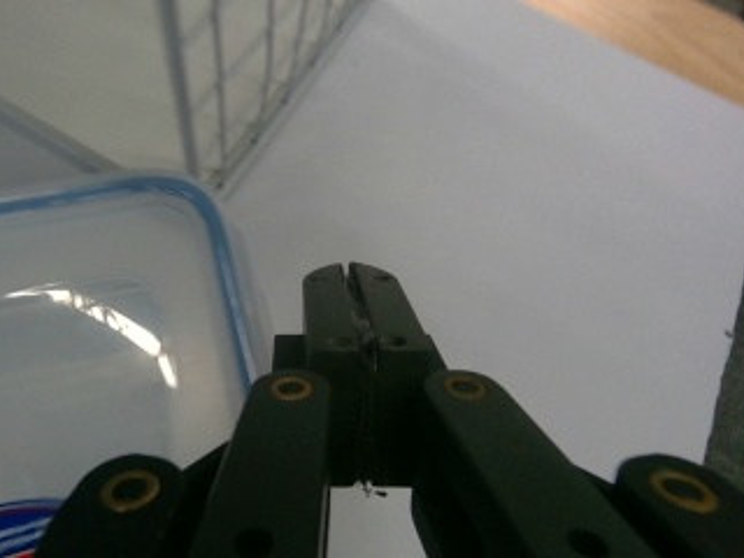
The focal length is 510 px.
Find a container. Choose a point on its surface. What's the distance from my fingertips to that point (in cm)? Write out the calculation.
Where the fingertips would meet: pixel (343, 308), depth ≈ 11.2 cm
Container: pixel (36, 328), depth ≈ 18.4 cm
Forward = object depth − fingertip depth = 18.4 − 11.2 = 7.2 cm
Right of the fingertips ≈ -10.7 cm
Down from the fingertips ≈ 1.2 cm
Total distance = √(forward² + right² + down²) = √(7.2² + (-10.7)² + 1.2²) = 13.0 cm
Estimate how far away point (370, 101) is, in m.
0.237
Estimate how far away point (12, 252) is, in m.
0.192
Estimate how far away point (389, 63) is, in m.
0.245
